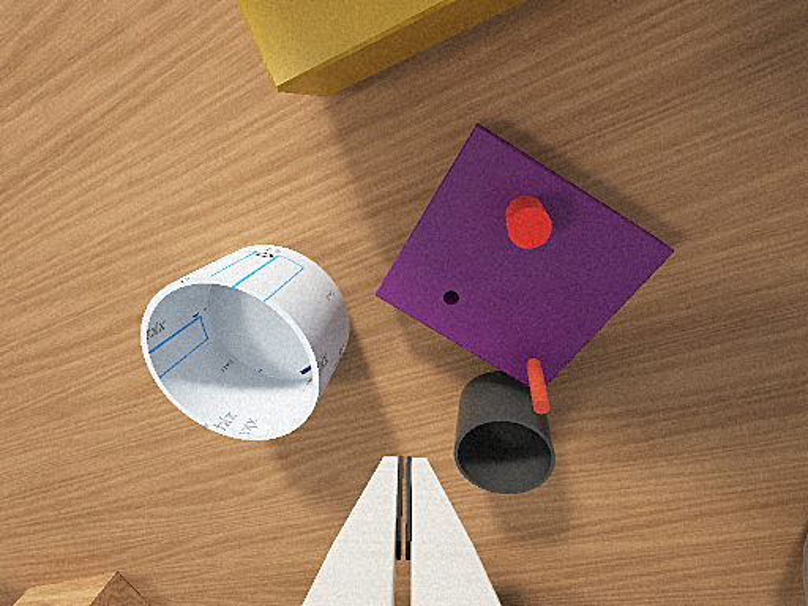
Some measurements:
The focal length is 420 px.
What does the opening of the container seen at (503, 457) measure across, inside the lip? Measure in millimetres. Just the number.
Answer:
29
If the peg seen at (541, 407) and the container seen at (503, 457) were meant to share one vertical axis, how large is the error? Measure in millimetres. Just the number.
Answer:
29
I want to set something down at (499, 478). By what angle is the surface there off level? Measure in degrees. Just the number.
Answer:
90
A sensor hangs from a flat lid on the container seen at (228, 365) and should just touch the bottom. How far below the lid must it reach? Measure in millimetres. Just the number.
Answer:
31
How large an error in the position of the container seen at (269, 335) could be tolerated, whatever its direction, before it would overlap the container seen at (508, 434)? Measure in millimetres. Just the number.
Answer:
46
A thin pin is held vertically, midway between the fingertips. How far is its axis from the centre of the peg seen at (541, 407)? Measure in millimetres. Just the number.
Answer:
36
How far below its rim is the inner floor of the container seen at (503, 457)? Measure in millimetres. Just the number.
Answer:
20
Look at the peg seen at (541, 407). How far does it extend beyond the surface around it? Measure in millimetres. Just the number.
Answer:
21
